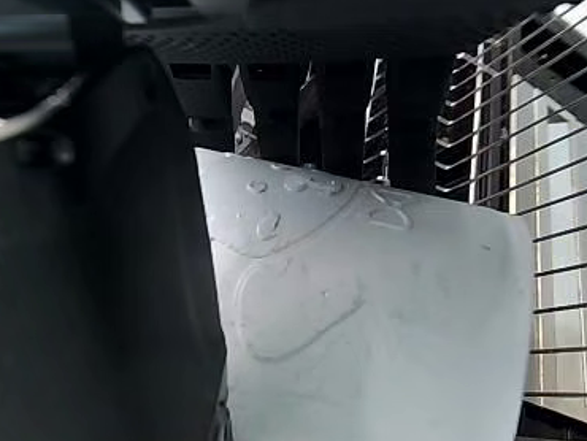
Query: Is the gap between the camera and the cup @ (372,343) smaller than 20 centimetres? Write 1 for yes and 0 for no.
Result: 1
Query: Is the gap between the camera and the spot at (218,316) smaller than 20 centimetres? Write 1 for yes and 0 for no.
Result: 1
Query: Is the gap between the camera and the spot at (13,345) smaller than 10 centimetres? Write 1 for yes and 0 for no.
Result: 1
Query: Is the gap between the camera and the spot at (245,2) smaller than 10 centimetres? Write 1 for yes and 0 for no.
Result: 1
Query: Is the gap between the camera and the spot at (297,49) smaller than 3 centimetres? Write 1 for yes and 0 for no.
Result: 0
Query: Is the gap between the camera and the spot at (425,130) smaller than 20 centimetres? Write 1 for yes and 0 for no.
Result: 1
